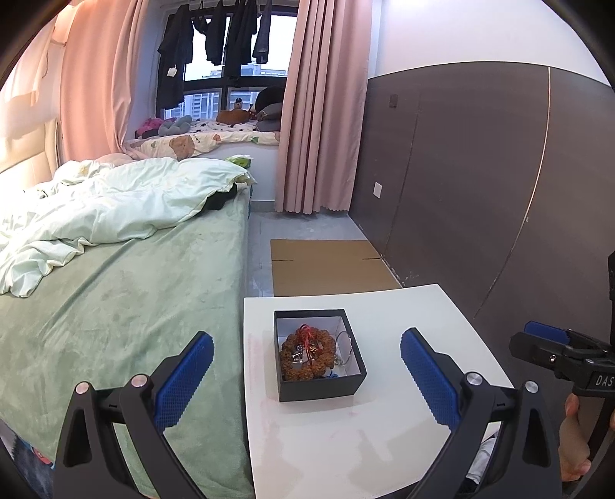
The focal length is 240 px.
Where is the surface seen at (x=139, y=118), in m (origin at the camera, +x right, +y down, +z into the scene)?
(-1.719, -1.480, 1.606)

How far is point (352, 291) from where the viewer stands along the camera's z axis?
117.8 centimetres

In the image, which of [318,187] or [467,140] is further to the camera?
[318,187]

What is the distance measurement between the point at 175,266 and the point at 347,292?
866 mm

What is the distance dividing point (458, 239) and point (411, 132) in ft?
2.159

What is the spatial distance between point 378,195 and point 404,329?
125.2 centimetres

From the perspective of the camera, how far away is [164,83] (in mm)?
1356

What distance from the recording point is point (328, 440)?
23.0 cm

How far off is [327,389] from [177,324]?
10.55 inches

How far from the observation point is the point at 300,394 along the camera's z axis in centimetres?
26.2

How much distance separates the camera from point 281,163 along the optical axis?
1591 mm

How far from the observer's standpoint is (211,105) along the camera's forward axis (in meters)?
2.062

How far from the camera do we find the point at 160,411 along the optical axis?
0.056 metres

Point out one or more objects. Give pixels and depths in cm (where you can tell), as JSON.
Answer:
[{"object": "bed", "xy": [115, 288], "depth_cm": 38.8}, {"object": "black jewelry box", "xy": [319, 386], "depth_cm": 25.6}, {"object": "window", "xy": [275, 48]}, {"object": "white bench", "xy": [404, 319], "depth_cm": 42.3}]

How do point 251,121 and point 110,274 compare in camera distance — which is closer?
point 110,274

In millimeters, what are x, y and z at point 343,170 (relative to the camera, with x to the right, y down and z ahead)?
(275, -713, 1703)

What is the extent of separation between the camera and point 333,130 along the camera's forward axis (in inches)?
59.79

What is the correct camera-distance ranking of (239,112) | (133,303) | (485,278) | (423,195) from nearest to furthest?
(133,303), (485,278), (423,195), (239,112)
